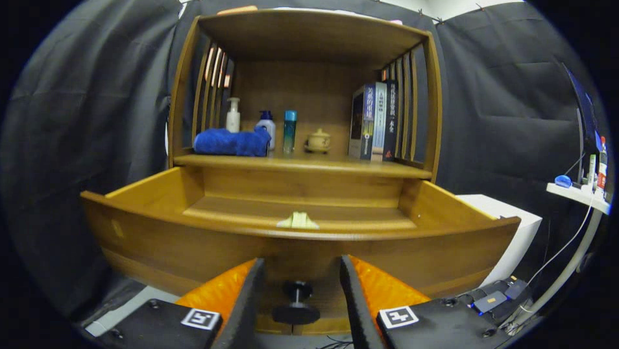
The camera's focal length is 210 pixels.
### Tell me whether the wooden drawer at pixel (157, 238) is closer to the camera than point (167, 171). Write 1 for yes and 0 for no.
1

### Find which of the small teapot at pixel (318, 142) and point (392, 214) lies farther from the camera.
I think the small teapot at pixel (318, 142).

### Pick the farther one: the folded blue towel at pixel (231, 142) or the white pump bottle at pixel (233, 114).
Probably the white pump bottle.

